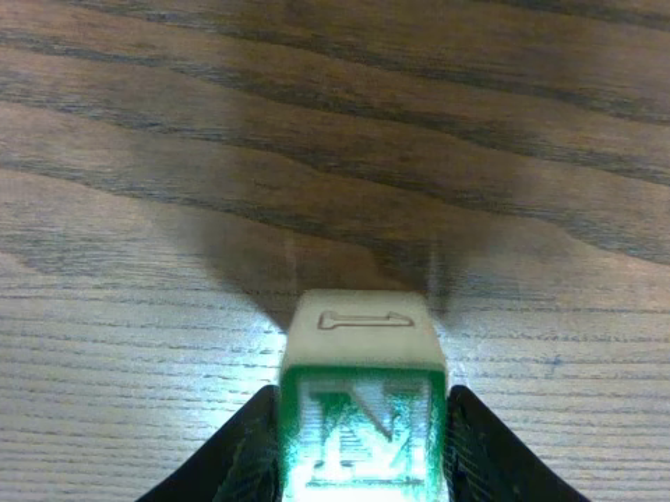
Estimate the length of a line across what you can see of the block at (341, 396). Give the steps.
Real size ≈ 2.9 cm
Endpoints: (281, 396), (444, 396)
Size in the image = 444 - 281 = 163 px
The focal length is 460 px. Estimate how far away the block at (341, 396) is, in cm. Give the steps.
Depth = focal length * real size / size in the image = 460 * 2.9 / 163 = 8.2 cm
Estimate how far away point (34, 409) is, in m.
0.116
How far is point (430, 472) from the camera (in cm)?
8.0
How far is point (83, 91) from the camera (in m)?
0.089
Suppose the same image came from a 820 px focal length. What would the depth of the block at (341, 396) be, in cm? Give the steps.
Depth = focal length * real size / size in the image = 820 * 2.9 / 163 = 14.6 cm
